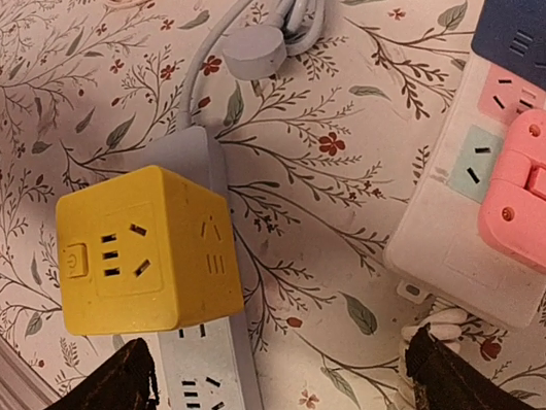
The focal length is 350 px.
Q: in the tool frame, how should the end effector translate to align with the blue cube?
A) 4.3 in left / 3.8 in down
B) 4.3 in right / 3.8 in down
C) 4.3 in right / 3.8 in up
D) 4.3 in left / 3.8 in up
C)
Could you tell me how far to the left or right the white power strip at 437,250 is from the fingers?
A) 2.7 in right
B) 2.7 in left
A)
how far ahead along the gripper direction is the white power strip at 437,250
A) 0.9 in
B) 1.9 in
B)
